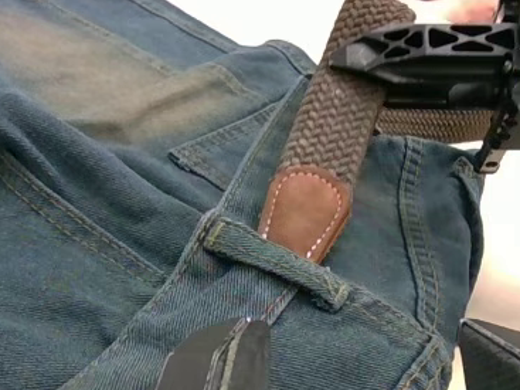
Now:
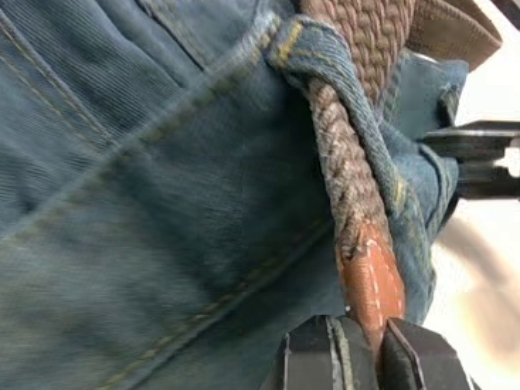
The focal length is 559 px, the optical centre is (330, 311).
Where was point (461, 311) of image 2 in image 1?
hidden
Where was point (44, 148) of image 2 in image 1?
[113, 295]
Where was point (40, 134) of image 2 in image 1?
[109, 286]
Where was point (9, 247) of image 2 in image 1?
[97, 375]
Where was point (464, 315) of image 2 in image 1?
hidden
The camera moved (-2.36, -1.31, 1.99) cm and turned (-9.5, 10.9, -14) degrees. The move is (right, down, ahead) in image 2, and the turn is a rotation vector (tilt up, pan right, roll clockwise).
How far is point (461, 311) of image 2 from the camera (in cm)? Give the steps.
Same point in image 1: hidden, so can't triangulate
Estimated depth ≈ 23.9 cm
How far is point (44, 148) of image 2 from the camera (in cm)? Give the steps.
Same point in image 1: (113, 295)
Lens distortion: small
Corrected for the turn = (113, 295) rotated by (9.5, -10.9, 14) degrees = (-4, 122)
Parallax in x = -4 − 44 = -48 px
Pixels from centre = -4 − 330 = -334 px
Depth = (focal length × move right − pixels from centre × move ahead) ÷ parallax = (559 × (-2.36) − (-334) × 1.99) ÷ (-48) = (-1319.24 − (-664.66)) ÷ (-48) = -654.58 ÷ (-48) = 13.6 cm
